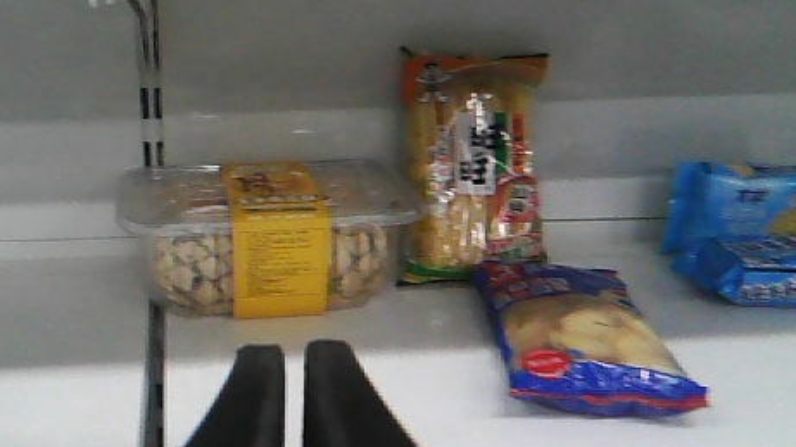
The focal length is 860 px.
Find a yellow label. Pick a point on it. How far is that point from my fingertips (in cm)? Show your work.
Where the fingertips would meet: at (293, 404), depth: about 12.0 cm
Yellow label: at (277, 202), depth: about 65.8 cm
Ahead = object depth - fingertip depth = 65.8 - 12.0 = 53.8 cm
Right of the fingertips: about -1.2 cm
Down from the fingertips: about -2.1 cm
Straight-line distance = sqrt(ahead^2 + right^2 + down^2) = sqrt(53.8^2 + (-1.2)^2 + (-2.1)^2) = 53.9 cm
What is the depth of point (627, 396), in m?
0.530
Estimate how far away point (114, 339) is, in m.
0.650
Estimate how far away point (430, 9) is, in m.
0.755
